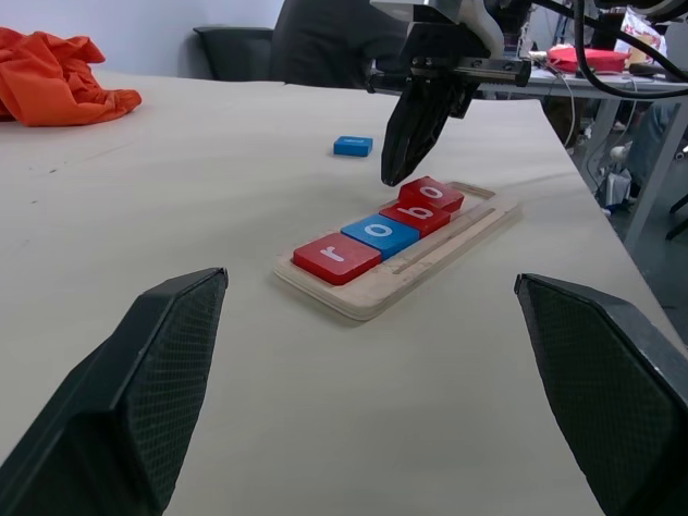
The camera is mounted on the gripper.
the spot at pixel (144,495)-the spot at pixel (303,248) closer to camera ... The spot at pixel (144,495)
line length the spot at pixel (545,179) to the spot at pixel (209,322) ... 35.0 centimeters
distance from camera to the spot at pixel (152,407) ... 6.3 centimeters
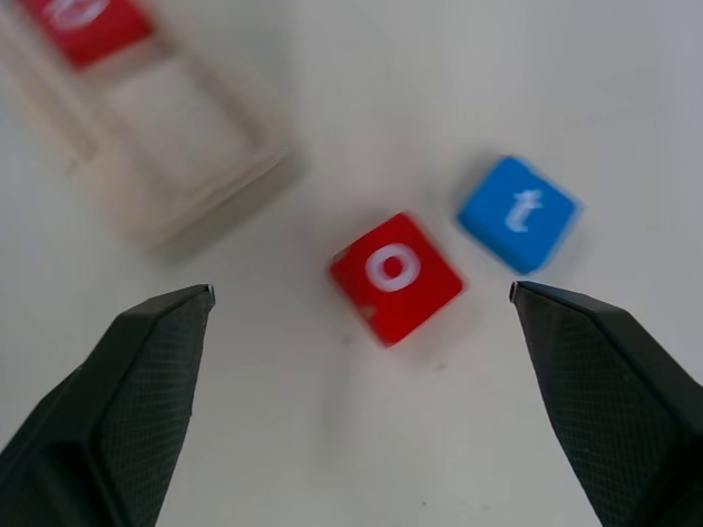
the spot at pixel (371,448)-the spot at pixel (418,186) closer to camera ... The spot at pixel (371,448)
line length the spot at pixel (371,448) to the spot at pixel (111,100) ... 15.2 centimeters
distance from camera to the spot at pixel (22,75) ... 15.6 centimeters
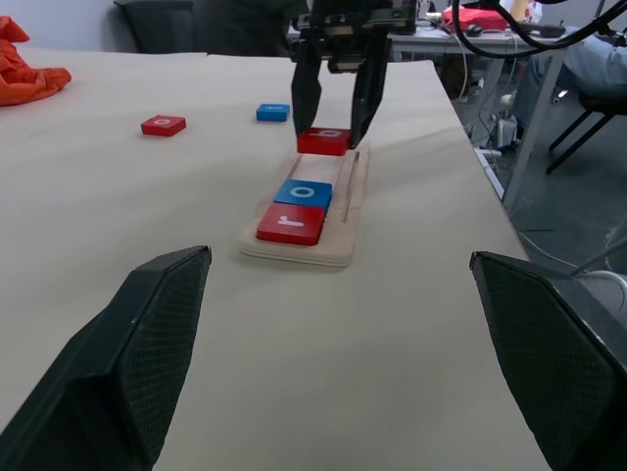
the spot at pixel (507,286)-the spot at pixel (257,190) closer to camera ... The spot at pixel (507,286)
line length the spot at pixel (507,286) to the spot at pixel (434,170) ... 23.1 centimeters
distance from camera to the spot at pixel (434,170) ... 30.0 centimeters
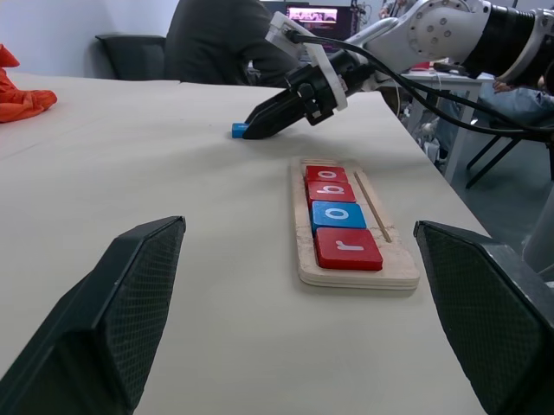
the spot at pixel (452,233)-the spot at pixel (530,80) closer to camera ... The spot at pixel (452,233)
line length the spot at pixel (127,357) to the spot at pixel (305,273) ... 11.5 centimeters
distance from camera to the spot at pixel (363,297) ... 16.6 centimeters
